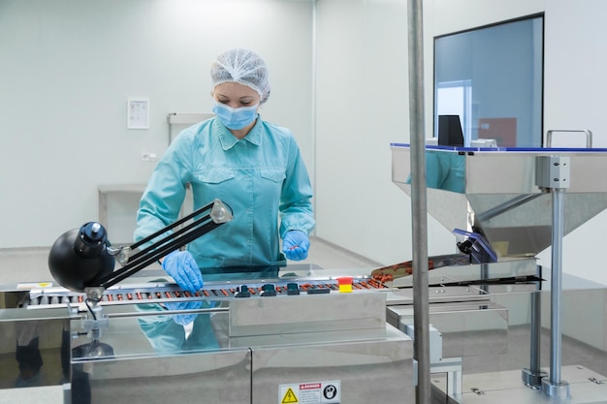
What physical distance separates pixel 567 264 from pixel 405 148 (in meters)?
2.26

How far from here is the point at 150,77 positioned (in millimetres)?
6758

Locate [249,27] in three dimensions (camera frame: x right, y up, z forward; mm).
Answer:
(-560, 1817, 7070)

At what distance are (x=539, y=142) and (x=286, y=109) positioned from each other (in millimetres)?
3851

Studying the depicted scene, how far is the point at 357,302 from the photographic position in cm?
123

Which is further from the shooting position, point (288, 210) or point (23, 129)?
point (23, 129)

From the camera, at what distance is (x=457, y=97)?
4.53 m

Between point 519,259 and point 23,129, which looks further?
point 23,129

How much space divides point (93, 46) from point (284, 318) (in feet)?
19.6

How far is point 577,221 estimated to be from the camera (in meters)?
1.56

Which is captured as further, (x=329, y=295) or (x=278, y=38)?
(x=278, y=38)

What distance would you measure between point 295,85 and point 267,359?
6.35 m

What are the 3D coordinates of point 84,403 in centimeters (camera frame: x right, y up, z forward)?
(-34, -31, 105)

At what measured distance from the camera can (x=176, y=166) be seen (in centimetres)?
206

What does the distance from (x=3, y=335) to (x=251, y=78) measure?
122cm

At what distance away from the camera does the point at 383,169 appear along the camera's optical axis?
18.2 ft

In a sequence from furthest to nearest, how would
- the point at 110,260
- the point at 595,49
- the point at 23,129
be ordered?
the point at 23,129
the point at 595,49
the point at 110,260

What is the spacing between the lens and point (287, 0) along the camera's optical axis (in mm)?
7211

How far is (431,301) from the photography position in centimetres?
147

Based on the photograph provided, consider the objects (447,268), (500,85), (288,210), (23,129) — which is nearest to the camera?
(447,268)

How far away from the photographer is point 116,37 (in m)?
6.64

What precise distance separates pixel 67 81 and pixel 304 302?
19.5 ft

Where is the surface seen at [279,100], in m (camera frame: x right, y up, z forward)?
(-0.25, 1.08, 7.23)
